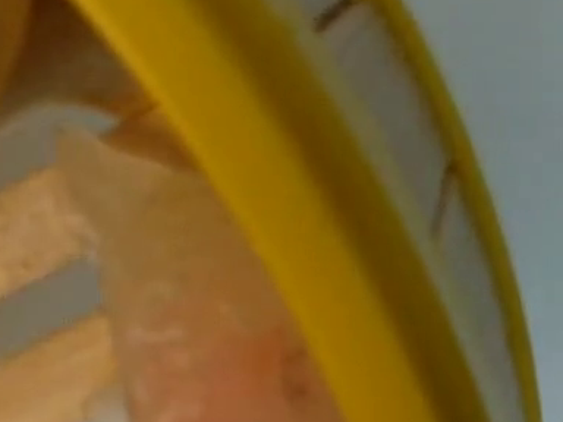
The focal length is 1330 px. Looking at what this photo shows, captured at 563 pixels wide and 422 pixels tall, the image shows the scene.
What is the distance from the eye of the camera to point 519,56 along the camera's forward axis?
25.7 centimetres

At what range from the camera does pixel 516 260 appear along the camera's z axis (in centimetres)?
26.3

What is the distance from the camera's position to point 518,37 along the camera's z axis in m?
0.26

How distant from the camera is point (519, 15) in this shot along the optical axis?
0.26m

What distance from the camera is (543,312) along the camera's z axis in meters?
0.27

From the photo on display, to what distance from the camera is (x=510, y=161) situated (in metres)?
0.26
